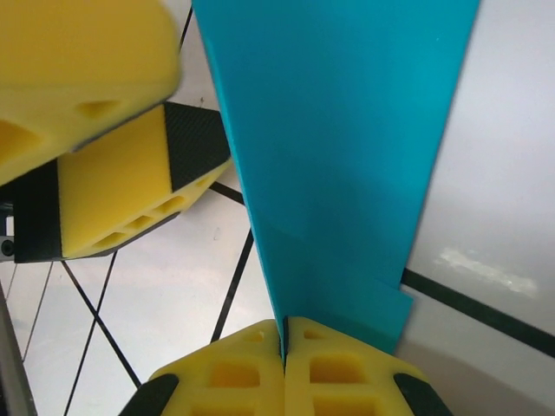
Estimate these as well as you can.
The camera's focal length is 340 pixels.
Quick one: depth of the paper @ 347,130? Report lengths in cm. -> 8.6 centimetres
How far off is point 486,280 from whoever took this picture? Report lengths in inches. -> 2.9 inches
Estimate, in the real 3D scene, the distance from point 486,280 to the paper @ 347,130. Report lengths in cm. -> 4.7 centimetres
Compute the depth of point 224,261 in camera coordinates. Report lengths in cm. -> 13.2 centimetres
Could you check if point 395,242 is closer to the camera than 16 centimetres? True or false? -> true
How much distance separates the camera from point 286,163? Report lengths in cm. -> 8.3 centimetres
